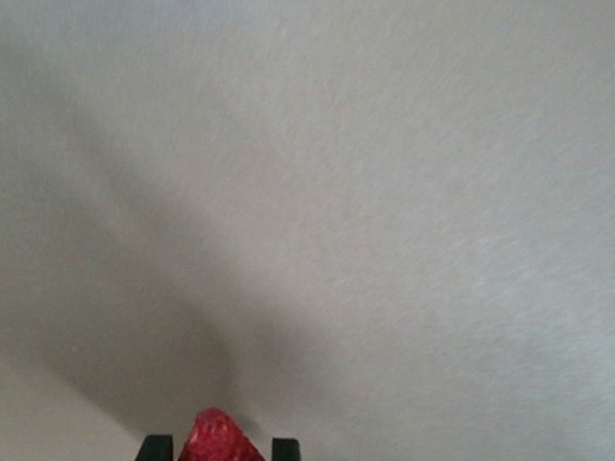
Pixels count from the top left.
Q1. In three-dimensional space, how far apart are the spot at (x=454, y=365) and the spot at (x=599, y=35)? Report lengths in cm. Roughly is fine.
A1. I'd say 10 cm.

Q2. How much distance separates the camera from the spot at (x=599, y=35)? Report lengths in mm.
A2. Depth: 172 mm.

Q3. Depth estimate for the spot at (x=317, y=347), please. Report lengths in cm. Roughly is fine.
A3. The depth is 18 cm.

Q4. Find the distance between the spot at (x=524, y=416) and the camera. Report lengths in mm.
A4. About 185 mm from the camera.

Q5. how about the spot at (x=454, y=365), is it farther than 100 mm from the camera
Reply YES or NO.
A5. YES

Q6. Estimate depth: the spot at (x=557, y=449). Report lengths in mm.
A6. It's roughly 186 mm from the lens.

